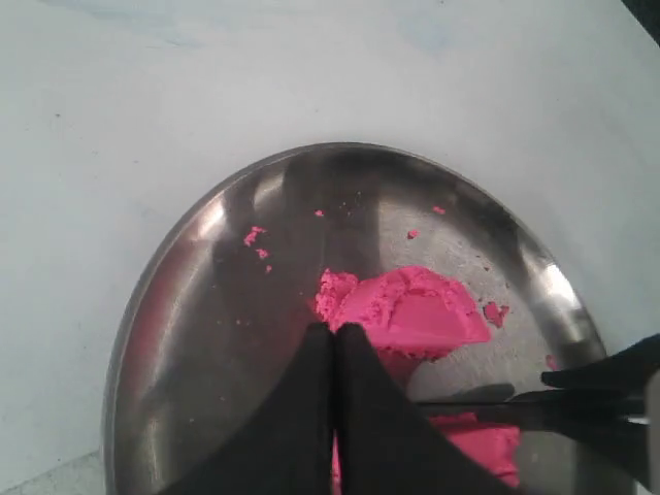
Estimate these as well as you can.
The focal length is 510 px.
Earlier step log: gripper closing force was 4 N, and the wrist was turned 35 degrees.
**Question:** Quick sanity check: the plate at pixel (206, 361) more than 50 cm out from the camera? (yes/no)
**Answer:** No

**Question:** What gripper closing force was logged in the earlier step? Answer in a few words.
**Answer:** 4 N

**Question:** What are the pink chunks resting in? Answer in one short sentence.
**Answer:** The pink chunks are in a round metal dish.

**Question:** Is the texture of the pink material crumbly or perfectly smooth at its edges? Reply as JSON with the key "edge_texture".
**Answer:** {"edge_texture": "crumbly"}

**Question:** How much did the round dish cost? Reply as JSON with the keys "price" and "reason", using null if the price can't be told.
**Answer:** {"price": null, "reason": "The photo can't show what the dish cost."}

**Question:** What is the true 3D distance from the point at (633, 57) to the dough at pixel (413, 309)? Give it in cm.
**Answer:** About 45.3 cm

